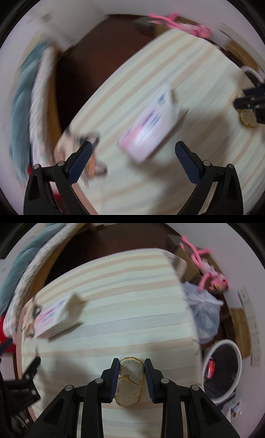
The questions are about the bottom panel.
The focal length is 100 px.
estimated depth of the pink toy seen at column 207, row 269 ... 351 millimetres
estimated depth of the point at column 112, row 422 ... 103 millimetres
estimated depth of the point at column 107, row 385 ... 72 millimetres
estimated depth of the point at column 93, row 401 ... 51 millimetres
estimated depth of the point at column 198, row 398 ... 49 millimetres
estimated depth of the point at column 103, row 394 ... 62 millimetres
